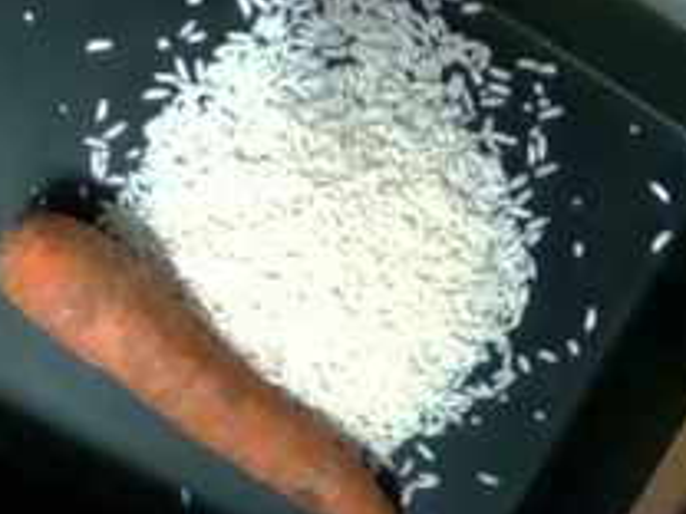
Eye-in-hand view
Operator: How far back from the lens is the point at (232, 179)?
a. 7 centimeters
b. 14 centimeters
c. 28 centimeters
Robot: c.
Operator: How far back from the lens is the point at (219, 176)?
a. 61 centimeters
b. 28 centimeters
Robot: b.
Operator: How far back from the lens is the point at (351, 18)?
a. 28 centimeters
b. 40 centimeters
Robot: a.
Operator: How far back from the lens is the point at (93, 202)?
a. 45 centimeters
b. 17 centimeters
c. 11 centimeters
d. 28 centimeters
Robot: d.
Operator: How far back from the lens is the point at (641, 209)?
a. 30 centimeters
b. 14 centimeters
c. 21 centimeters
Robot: a.
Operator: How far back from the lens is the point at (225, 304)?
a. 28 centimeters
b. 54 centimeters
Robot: a.
